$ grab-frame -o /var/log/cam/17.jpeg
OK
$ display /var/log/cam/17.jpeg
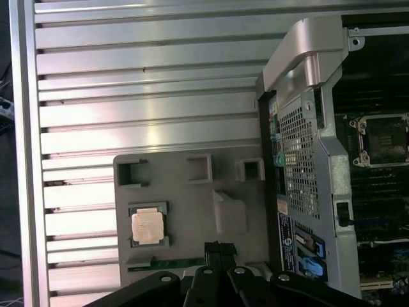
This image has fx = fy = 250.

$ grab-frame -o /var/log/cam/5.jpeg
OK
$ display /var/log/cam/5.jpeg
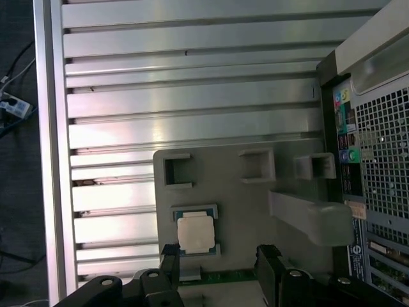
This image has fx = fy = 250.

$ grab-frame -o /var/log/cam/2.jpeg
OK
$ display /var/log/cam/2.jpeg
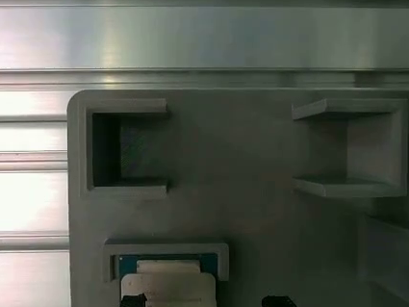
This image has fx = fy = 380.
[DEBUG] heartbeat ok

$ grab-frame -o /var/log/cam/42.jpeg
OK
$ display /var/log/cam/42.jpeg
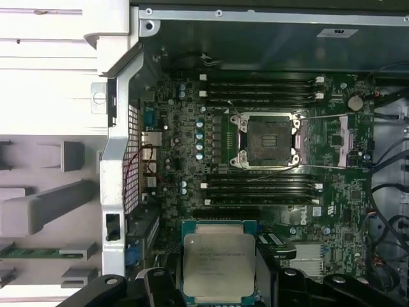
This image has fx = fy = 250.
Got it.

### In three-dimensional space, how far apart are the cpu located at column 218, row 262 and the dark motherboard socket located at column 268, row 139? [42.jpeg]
220 millimeters

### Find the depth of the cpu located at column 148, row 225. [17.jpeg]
348 millimeters

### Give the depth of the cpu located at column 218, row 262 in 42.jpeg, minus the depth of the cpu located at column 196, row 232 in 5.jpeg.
-154 millimeters

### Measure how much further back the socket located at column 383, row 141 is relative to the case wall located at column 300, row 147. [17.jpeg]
97 millimeters

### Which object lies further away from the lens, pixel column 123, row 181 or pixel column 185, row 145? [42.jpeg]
Pixel column 185, row 145

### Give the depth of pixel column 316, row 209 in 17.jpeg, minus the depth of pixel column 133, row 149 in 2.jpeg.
57 millimeters

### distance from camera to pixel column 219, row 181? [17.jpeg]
367 millimeters

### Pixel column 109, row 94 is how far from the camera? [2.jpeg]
177 millimeters

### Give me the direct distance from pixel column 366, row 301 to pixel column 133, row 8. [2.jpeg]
185 millimeters

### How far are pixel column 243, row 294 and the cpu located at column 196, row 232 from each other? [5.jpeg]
101 millimeters

